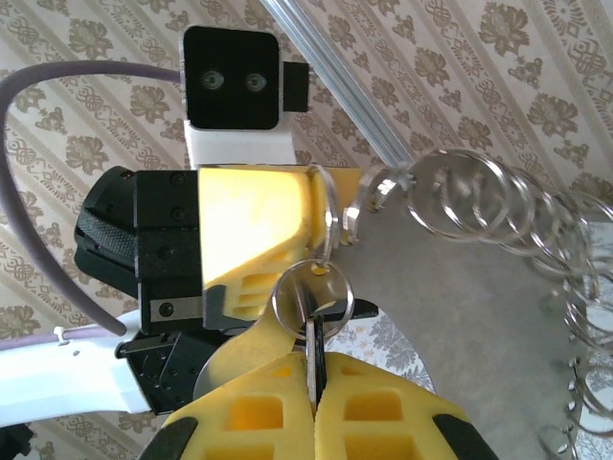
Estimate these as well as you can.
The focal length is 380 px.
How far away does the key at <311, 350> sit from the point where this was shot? The key at <311, 350> sits about 8.0 centimeters away.
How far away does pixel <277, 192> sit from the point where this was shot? Pixel <277, 192> sits about 8.8 centimeters away.
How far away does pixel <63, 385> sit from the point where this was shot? Pixel <63, 385> sits about 26.0 centimeters away.
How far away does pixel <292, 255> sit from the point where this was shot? Pixel <292, 255> sits about 9.0 centimeters away.
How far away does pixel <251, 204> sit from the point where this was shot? Pixel <251, 204> sits about 9.2 centimeters away.
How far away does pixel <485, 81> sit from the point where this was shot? Pixel <485, 81> sits about 54.0 centimeters away.
